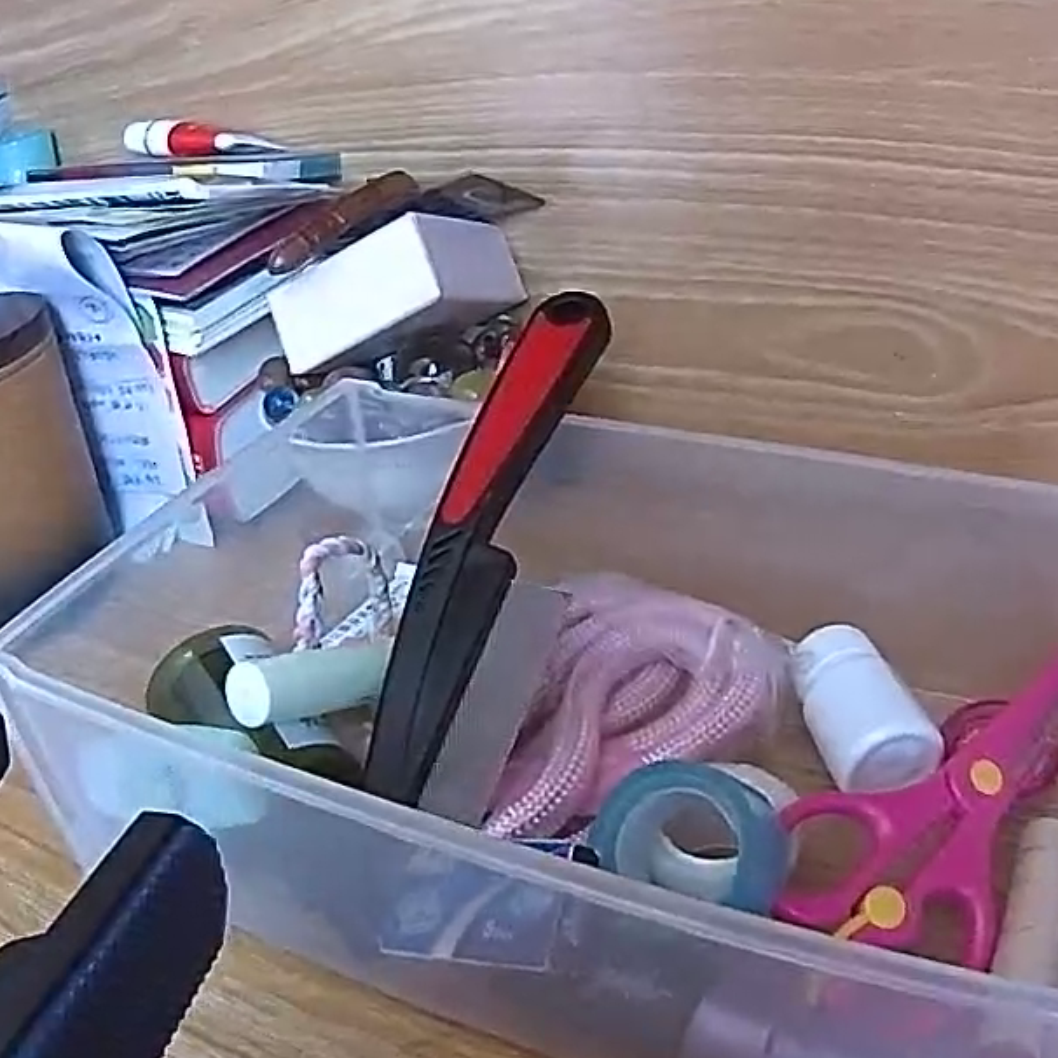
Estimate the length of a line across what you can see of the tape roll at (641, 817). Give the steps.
Real span ~ 4.1 cm
Edges: (603, 807), (789, 847)
Span in pixels = sqrt((789 - 603)**2 + (847 - 807)**2) = 190 px
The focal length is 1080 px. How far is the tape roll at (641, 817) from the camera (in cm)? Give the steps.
Depth = focal length * real span / span in pixels = 1080 * 4.1 / 190 = 23.3 cm
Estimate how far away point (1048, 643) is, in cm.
29.3
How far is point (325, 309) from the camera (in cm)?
37.8
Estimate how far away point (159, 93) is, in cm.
44.5
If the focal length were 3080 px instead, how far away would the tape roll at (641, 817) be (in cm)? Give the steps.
Depth = focal length * real span / span in pixels = 3080 * 4.1 / 190 = 66.5 cm
